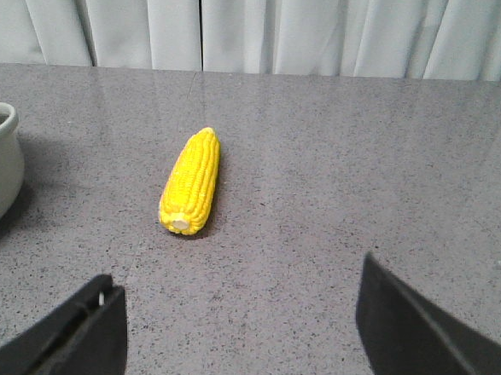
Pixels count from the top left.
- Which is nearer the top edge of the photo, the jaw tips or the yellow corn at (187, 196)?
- the yellow corn at (187, 196)
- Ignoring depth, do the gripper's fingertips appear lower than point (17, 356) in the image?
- no
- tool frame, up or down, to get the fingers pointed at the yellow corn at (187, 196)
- down
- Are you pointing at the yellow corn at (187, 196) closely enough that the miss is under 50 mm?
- no
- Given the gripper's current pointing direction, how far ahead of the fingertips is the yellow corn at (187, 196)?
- around 280 mm
